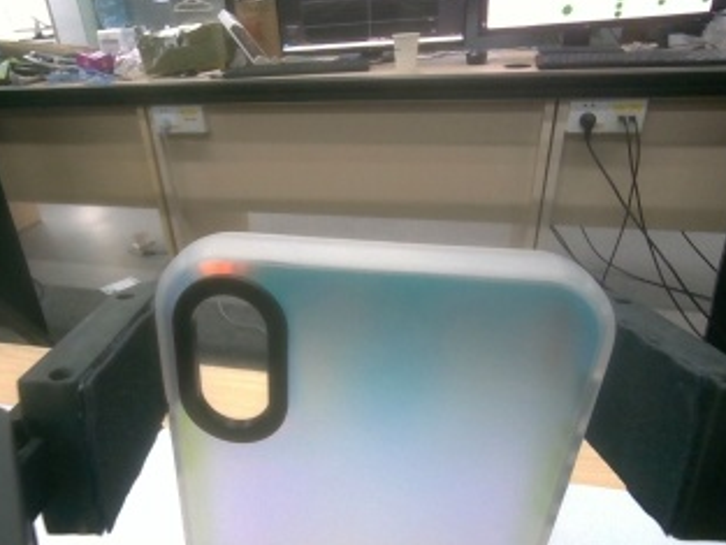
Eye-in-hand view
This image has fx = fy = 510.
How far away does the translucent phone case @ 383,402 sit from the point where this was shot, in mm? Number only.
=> 72
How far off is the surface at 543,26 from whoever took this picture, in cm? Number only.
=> 164
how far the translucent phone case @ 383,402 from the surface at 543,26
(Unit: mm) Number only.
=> 1839
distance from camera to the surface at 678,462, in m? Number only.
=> 0.07
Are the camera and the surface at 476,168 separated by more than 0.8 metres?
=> yes
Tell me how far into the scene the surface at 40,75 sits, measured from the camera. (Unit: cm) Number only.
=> 160
